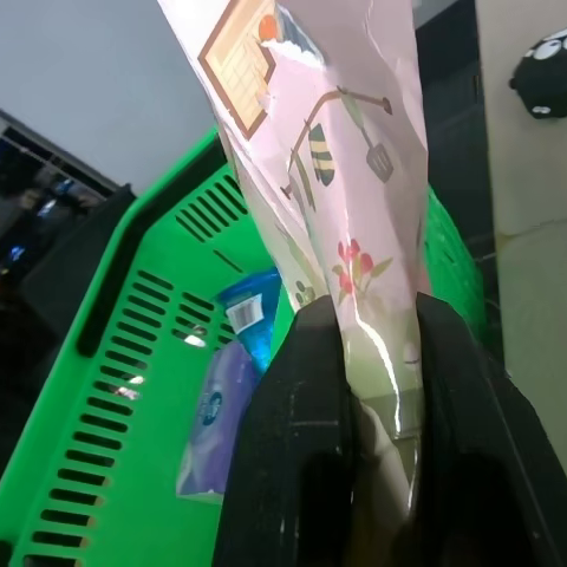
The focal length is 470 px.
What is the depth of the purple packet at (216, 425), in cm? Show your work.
True size: about 11.3 cm
Edges: (196, 498), (240, 345)
Size in the image = sqrt((240 - 196)^2 + (498 - 345)^2) = 159 px
Distance = focal length * true size / size in the image = 470 * 11.3 / 159 = 33.4 cm
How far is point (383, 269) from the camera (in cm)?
6.5
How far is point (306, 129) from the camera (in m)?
0.075
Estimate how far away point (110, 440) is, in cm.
32.2
